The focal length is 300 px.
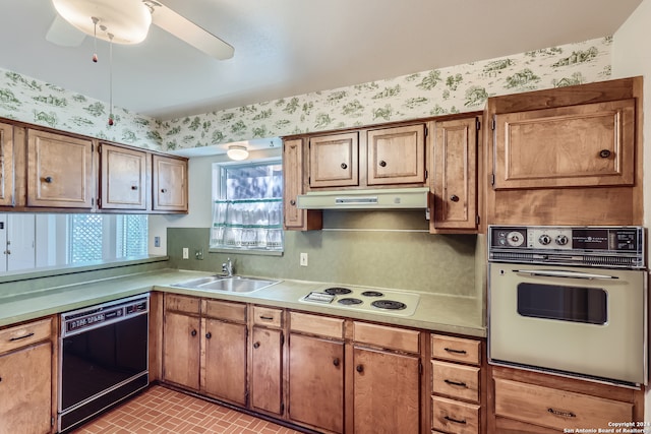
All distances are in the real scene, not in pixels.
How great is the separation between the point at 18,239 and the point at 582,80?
687 centimetres

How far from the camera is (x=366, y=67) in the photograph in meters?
2.13

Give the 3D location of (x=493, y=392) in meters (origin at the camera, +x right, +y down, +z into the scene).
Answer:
(0.88, 0.92, 1.57)

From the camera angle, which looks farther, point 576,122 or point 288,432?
point 288,432

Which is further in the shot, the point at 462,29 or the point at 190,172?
the point at 190,172

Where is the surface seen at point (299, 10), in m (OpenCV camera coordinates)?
(-0.13, -1.06, 1.53)

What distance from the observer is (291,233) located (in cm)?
279

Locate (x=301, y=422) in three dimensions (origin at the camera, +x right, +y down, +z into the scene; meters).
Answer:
(-0.17, 1.43, 2.08)

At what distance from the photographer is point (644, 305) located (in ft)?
4.24

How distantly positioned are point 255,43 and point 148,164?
1793 millimetres

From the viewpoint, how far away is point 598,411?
1374 mm

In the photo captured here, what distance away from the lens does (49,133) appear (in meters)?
2.19

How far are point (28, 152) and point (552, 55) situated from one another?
3.56 metres

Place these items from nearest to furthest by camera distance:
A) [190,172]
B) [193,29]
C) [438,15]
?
[193,29], [438,15], [190,172]

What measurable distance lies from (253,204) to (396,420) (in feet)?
7.03

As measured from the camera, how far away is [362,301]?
2123mm

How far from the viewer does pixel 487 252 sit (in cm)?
158

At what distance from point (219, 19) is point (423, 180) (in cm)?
154

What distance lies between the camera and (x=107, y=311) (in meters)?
2.24

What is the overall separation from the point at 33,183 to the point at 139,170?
0.81m

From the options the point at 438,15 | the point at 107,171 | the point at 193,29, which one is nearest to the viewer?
the point at 193,29

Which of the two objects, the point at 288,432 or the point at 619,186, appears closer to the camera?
the point at 619,186

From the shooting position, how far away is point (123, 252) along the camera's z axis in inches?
180
